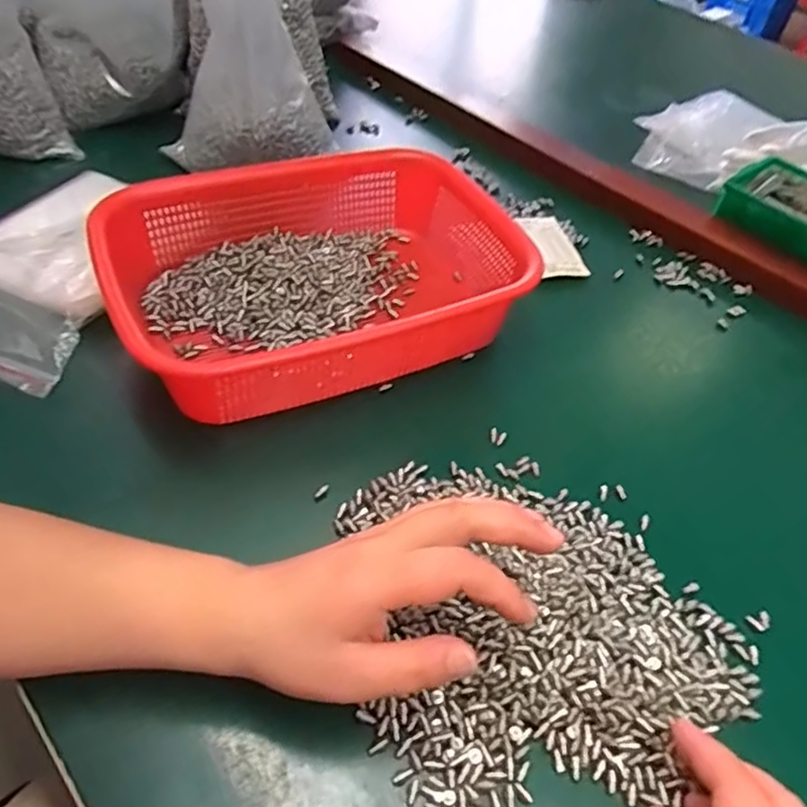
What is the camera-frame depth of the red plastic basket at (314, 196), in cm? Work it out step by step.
Edges: (111, 324), (525, 233)
True size across the line of sight ≈ 31.8 cm
Size in pixels = √((525 - 111)² + (324 - 233)²) = 424 px
Focal length ≈ 640 px
Depth = focal length × true size / size in pixels = 640 × 31.8 / 424 = 48.0 cm
